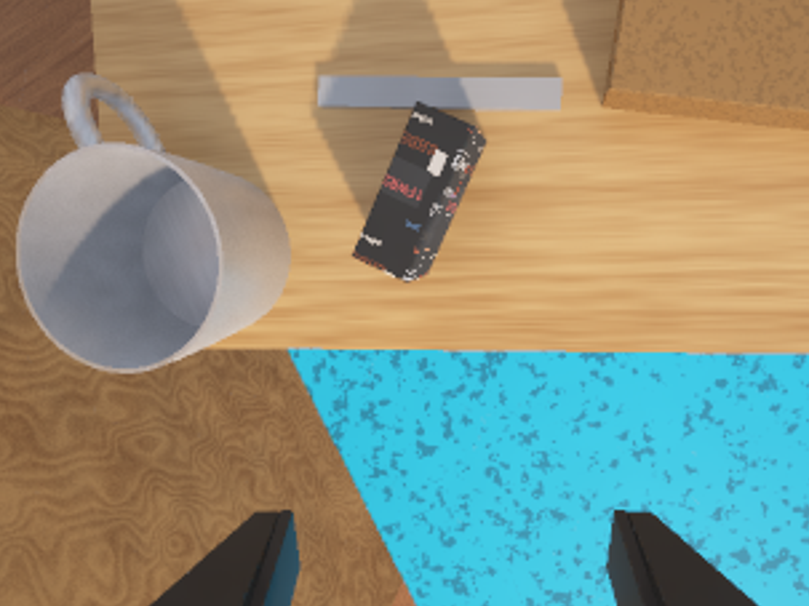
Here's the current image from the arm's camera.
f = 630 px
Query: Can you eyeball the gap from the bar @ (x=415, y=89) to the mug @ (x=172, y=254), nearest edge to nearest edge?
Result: approx. 0.050 metres
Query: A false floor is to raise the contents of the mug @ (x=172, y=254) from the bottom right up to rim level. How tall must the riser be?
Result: approx. 0.071 metres
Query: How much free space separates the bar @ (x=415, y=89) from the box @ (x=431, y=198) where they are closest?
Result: approx. 0.005 metres
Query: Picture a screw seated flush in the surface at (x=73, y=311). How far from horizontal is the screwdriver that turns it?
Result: approx. 3 degrees
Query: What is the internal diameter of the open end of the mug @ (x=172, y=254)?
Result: approx. 0.087 metres
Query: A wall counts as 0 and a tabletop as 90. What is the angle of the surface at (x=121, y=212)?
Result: approx. 5 degrees
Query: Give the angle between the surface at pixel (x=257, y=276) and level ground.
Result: approx. 86 degrees
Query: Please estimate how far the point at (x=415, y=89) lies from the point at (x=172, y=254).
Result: approx. 0.150 metres
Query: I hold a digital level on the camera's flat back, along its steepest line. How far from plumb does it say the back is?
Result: approx. 75 degrees
